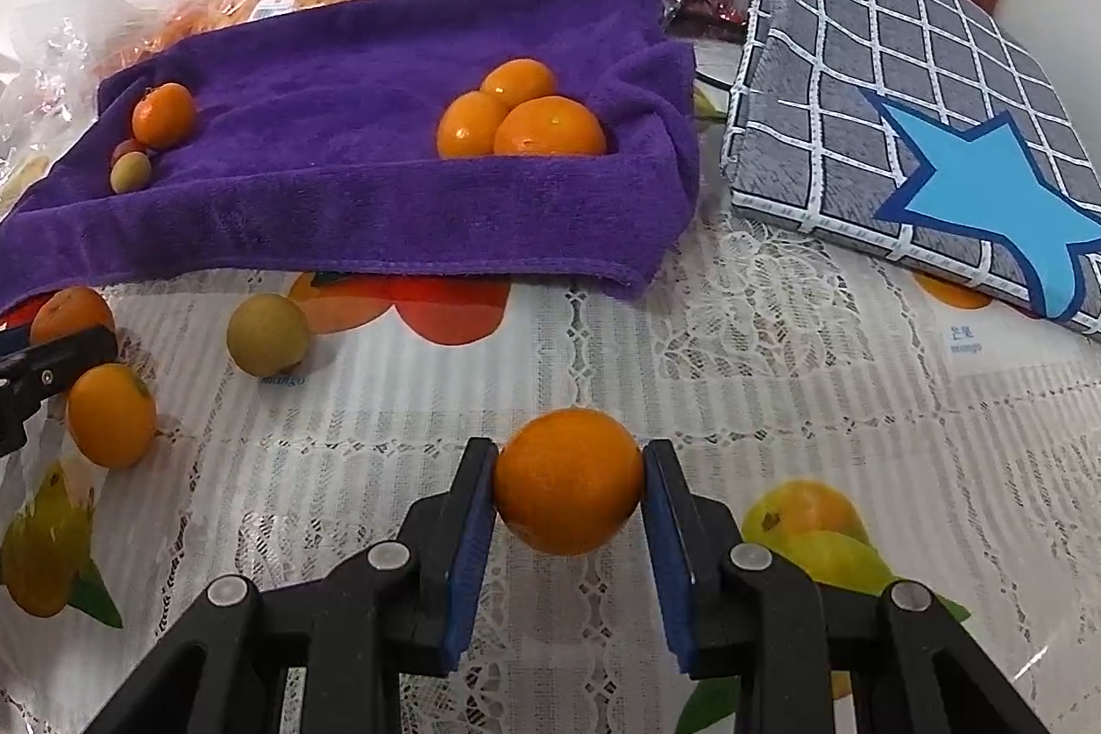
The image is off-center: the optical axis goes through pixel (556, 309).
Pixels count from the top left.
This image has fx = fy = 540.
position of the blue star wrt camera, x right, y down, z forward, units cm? (19.6, -6.2, 19.7)
